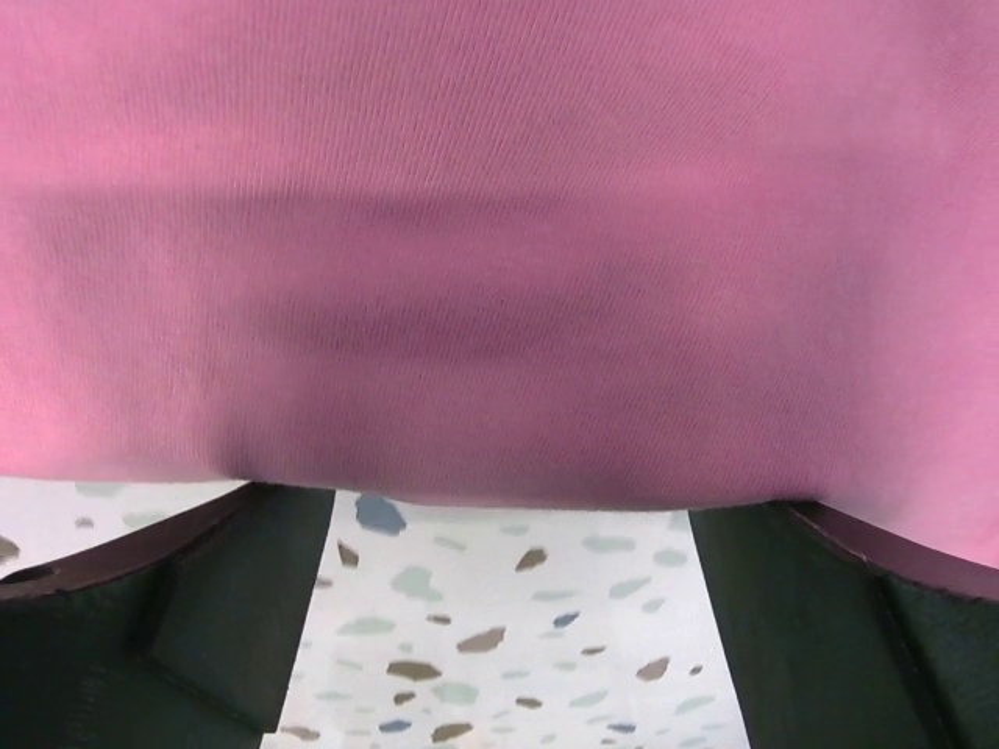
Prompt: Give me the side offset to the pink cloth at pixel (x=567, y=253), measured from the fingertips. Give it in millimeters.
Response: Maybe 10mm to the right.

